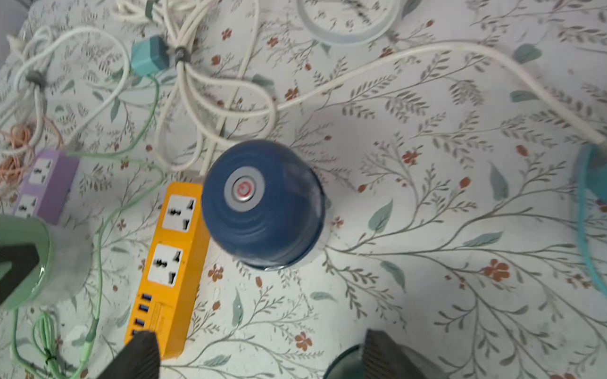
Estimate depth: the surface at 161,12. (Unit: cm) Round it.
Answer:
43 centimetres
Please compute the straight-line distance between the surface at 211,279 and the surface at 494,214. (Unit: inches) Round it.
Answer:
10 inches
